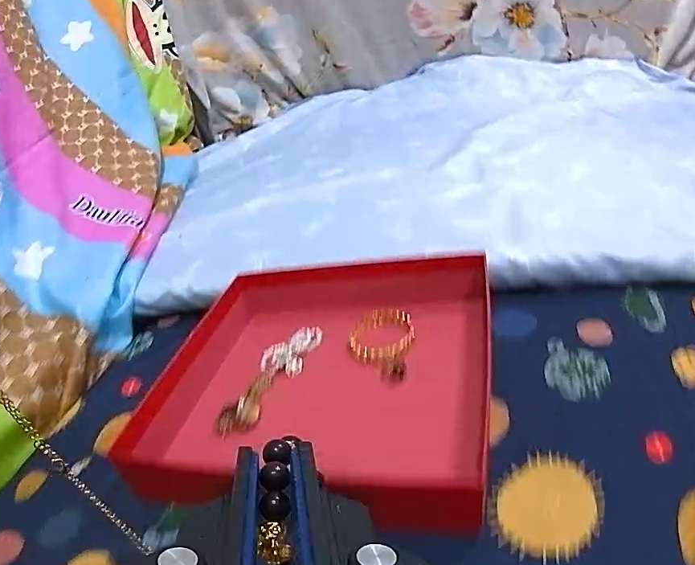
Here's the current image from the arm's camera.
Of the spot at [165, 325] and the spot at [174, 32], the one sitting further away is the spot at [174, 32].
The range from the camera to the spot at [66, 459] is 0.360 metres.
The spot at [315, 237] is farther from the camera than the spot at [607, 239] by 0.121 metres.
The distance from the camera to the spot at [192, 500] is 0.290 metres.
